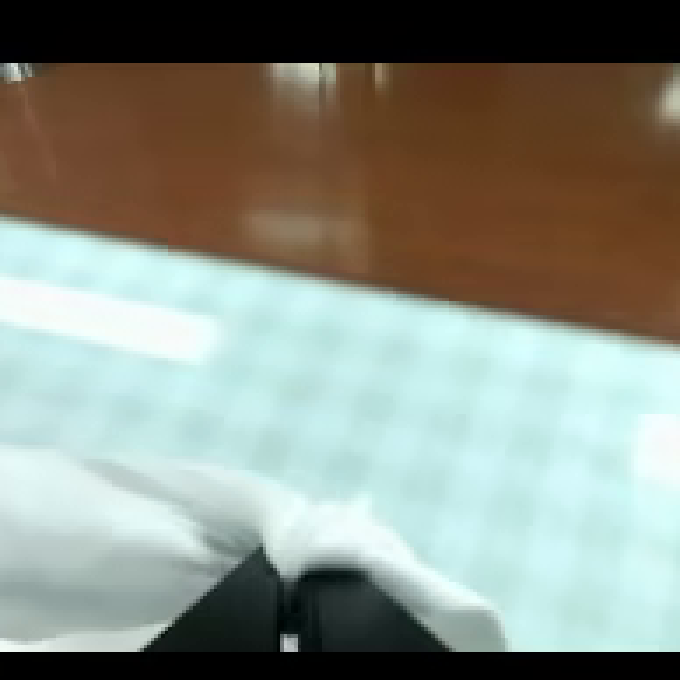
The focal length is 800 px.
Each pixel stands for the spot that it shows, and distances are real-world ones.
Can you measure pixel (x=639, y=411) to pixel (x=264, y=138)?
0.634 m.
Can you measure pixel (x=243, y=629) to pixel (x=639, y=162)?
1.052 m.
Can you measure pixel (x=559, y=250) to pixel (x=341, y=180)?
0.295 m.
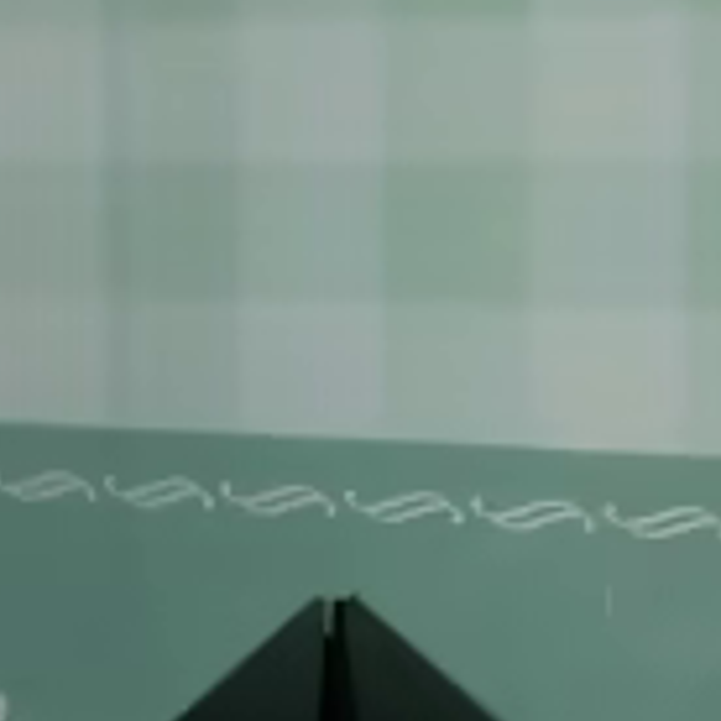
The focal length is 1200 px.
Can you measure pixel (x=206, y=498) to pixel (x=263, y=498)?
0.018 m.
Can you measure pixel (x=363, y=457) to pixel (x=582, y=216)?
0.094 m.
Can you measure pixel (x=514, y=154) to pixel (x=389, y=159)?
0.036 m.
